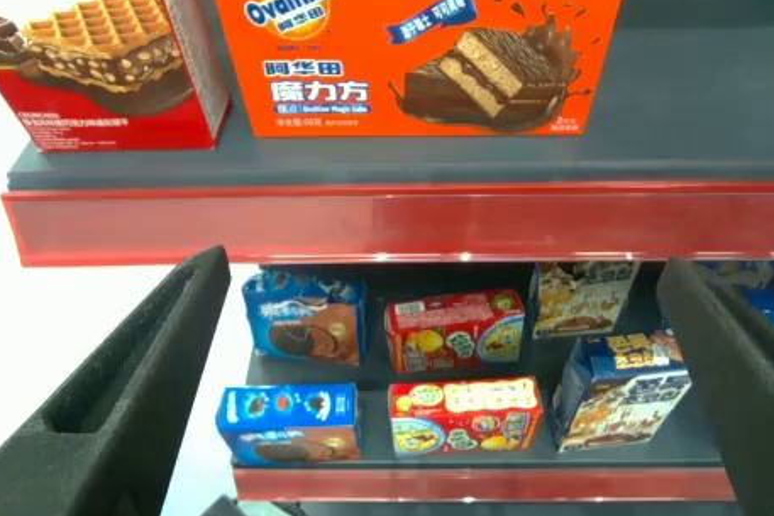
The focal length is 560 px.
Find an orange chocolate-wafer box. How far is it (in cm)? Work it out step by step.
Location: (419, 61)
Edge pixels: (234, 64), (602, 64)
Span in pixels = 602 - 234 = 368 px
Real span ≈ 17.0 cm
Distance from the camera = focal length × real span / span in pixels = 560 × 17.0 / 368 = 25.9 cm
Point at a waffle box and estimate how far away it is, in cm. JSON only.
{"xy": [95, 68], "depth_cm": 25.2}
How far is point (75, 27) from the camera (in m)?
0.237
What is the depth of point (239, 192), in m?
0.274
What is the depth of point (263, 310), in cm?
62.8
